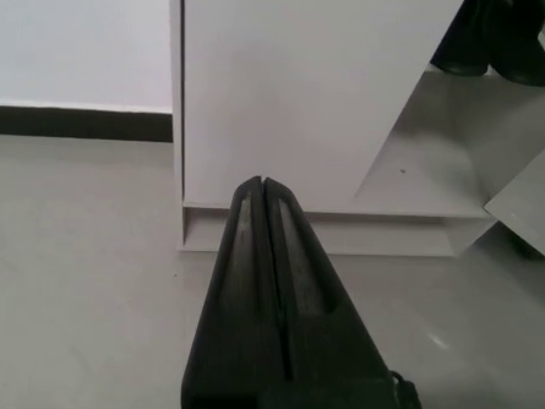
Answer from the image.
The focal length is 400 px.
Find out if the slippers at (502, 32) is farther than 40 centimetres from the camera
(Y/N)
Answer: Y
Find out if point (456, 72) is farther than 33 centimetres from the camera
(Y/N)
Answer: Y
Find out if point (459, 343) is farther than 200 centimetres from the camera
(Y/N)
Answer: N
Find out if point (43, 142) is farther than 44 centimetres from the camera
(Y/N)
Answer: Y
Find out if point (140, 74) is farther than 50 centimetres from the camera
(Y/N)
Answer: Y
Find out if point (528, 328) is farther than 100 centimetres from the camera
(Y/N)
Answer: N
